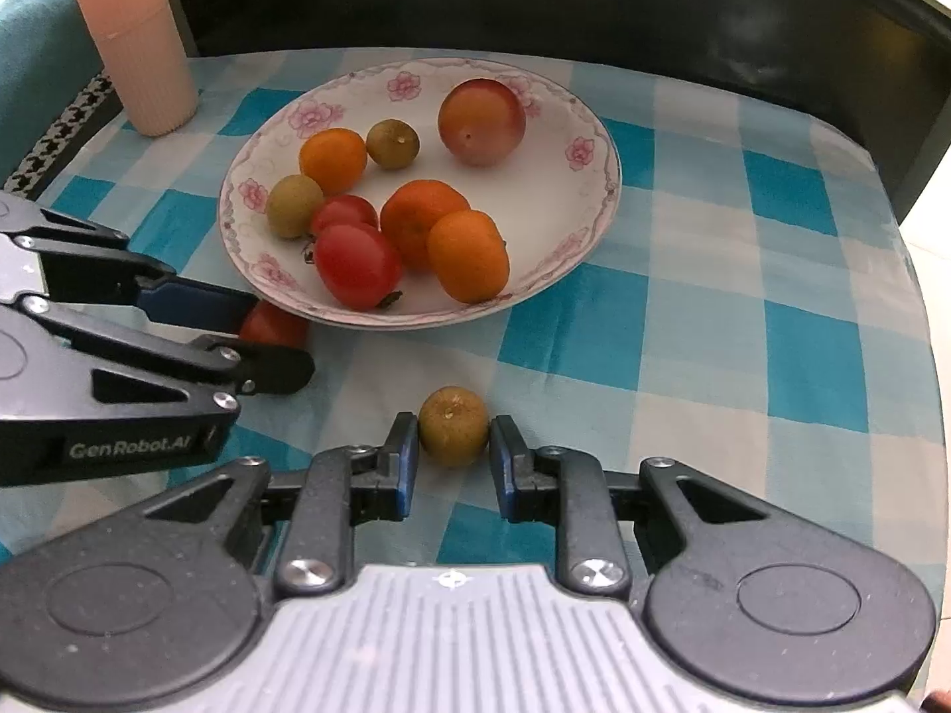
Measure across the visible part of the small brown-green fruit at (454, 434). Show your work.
Actual span: about 2.5 cm
Opposite edges: (454, 386), (454, 467)
Span in pixels = 467 - 386 = 81 px
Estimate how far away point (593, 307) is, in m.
0.198
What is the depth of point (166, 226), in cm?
24.6
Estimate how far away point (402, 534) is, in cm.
15.4
